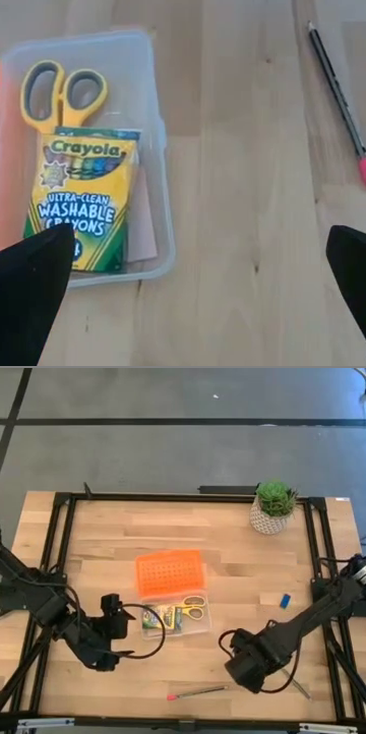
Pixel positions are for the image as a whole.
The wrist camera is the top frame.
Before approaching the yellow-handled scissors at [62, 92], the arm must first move 4.2 inches to the left and 1.0 inches up.
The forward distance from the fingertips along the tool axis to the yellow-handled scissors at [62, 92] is 9.0 inches.
